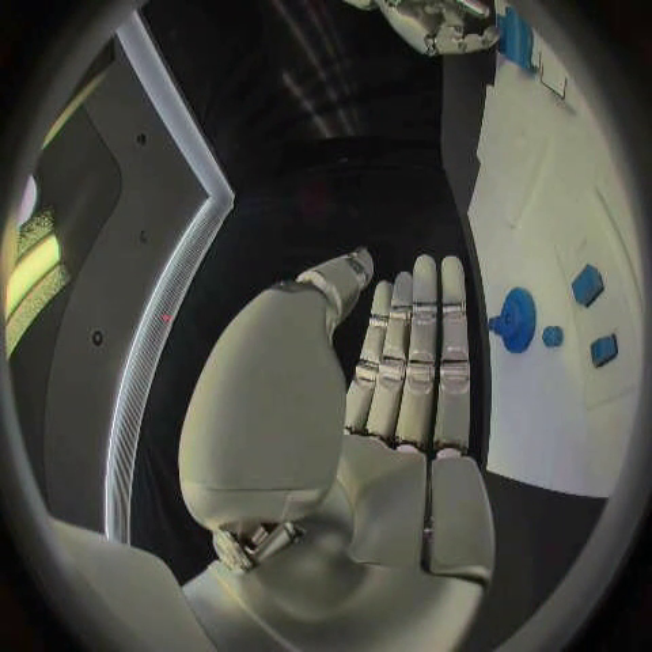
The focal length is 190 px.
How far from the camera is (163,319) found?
3.230 ft

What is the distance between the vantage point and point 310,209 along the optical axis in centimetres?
95.2

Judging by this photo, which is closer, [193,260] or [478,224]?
[478,224]

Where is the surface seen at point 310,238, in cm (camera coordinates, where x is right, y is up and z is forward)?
(-8.6, 34.9, 86.6)

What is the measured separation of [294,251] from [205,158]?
1297 millimetres

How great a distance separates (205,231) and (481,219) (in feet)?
5.447

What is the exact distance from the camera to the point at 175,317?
3.460 feet

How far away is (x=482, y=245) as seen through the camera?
23.3 centimetres

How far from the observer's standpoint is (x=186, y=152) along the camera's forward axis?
99.0 cm

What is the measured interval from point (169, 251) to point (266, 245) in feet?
2.764

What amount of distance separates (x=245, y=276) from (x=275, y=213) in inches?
15.46

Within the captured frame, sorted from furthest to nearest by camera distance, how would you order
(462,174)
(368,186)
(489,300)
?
(368,186), (462,174), (489,300)

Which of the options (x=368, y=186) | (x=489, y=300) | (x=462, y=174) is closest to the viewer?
(x=489, y=300)

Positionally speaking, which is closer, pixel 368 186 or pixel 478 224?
pixel 478 224

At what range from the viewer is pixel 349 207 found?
863 mm

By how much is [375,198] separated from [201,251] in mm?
1289

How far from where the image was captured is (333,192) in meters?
0.949

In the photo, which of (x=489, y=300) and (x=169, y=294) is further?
(x=169, y=294)

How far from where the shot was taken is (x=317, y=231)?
2.851ft

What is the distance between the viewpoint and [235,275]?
0.967 meters

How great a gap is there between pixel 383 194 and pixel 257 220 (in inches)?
31.82

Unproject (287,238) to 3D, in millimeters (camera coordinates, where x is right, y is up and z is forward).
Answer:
(-215, 376, 922)

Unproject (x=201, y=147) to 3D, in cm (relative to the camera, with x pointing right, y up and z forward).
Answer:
(-110.6, 126.0, 108.4)
